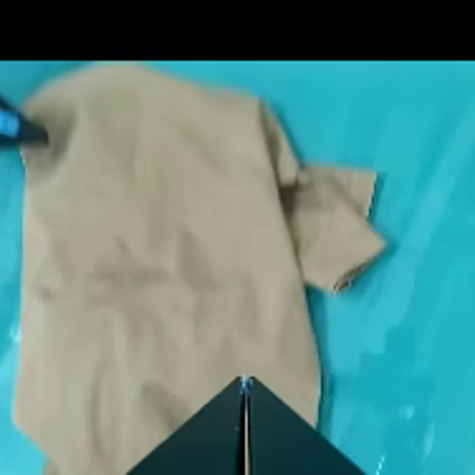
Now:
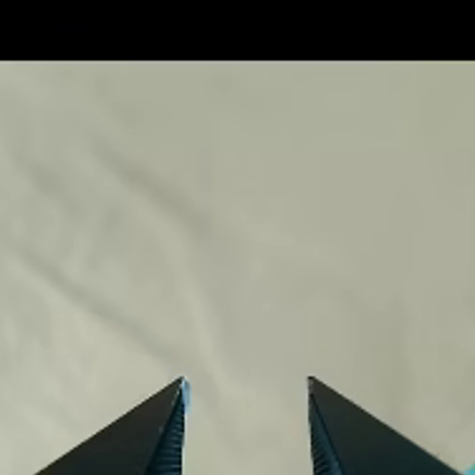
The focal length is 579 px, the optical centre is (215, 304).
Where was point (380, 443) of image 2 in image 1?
on the gripper
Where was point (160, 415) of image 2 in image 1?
on the gripper
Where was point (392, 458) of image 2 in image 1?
on the gripper
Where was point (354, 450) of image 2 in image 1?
on the gripper
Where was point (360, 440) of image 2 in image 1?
on the gripper
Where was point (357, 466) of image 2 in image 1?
on the gripper
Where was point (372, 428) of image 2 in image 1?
on the gripper
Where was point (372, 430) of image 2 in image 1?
on the gripper
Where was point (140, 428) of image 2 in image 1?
on the gripper
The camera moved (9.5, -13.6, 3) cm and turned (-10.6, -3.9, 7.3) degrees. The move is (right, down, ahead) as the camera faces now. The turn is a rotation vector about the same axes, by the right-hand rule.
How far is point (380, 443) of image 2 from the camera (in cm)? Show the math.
Same point in image 1: it moves with the camera, so can't triangulate
Estimated depth ≈ 12.5 cm
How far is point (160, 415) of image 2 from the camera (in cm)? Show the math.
Same point in image 1: it moves with the camera, so can't triangulate
Estimated depth ≈ 13.6 cm
